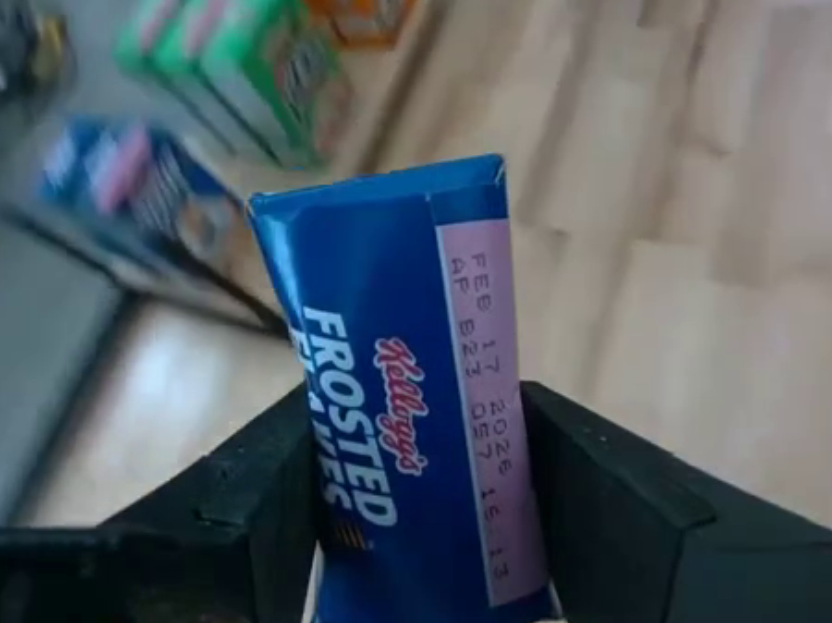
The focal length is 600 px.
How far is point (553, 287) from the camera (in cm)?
40.2
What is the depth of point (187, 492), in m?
0.065
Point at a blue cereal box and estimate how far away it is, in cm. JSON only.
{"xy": [385, 246], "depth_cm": 8.1}
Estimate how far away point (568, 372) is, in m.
0.374
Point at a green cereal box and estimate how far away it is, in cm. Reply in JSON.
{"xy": [274, 73], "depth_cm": 39.7}
